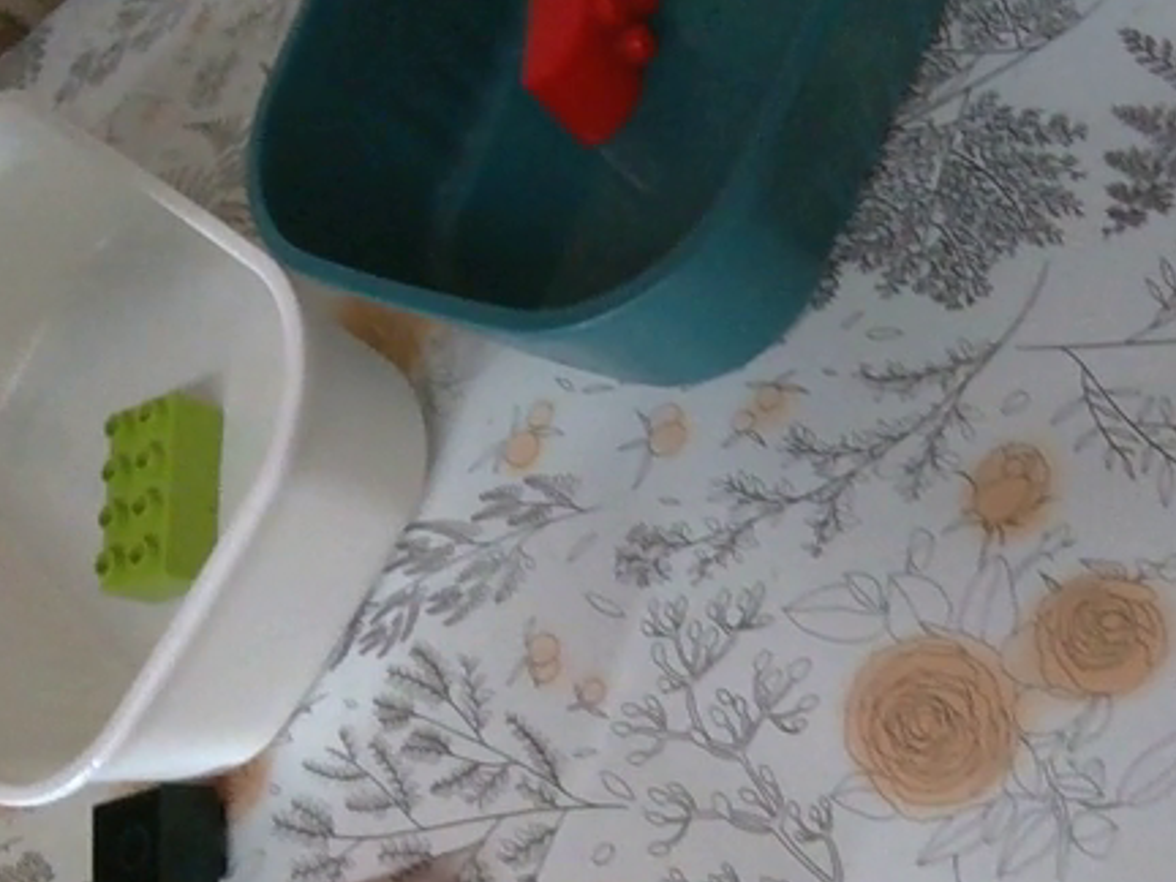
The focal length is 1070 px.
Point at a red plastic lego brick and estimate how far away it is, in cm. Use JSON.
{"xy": [589, 36], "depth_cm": 29.1}
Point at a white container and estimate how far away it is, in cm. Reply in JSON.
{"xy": [39, 287], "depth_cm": 41.0}
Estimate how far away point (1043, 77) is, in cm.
26.1
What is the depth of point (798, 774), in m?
0.250
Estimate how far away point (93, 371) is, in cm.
40.2
